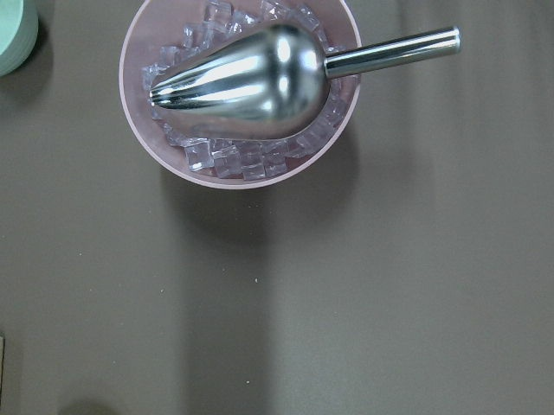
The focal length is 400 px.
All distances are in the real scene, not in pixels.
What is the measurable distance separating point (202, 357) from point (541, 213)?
35.6cm

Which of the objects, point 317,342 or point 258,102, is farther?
point 317,342

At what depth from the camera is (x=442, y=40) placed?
272 mm

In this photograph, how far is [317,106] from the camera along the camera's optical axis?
1.025 feet

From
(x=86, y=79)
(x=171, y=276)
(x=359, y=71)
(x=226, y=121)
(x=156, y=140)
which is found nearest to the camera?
(x=359, y=71)

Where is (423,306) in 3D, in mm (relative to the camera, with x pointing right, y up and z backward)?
(139, -96, -381)

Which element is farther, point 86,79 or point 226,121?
point 86,79

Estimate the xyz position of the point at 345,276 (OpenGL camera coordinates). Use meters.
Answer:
(0.066, -0.069, -0.391)

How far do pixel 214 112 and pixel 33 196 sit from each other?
0.25m

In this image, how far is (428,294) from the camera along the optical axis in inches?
15.03

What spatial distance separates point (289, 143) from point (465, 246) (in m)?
0.20

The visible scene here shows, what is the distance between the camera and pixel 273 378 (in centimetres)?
39.0

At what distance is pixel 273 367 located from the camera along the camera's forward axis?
39.1 cm

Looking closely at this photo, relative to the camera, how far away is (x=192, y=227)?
16.19 inches

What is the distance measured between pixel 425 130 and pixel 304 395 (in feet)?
0.93

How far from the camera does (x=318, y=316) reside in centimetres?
39.0

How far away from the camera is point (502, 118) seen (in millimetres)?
389

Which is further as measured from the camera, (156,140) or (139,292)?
(139,292)

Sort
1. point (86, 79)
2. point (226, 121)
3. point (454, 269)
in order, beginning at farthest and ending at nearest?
point (86, 79)
point (454, 269)
point (226, 121)

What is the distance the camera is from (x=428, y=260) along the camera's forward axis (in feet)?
1.26

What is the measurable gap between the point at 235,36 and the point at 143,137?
0.364 ft

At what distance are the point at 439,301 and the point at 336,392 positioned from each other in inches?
5.18

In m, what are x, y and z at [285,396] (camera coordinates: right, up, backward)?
(0.007, -0.184, -0.387)
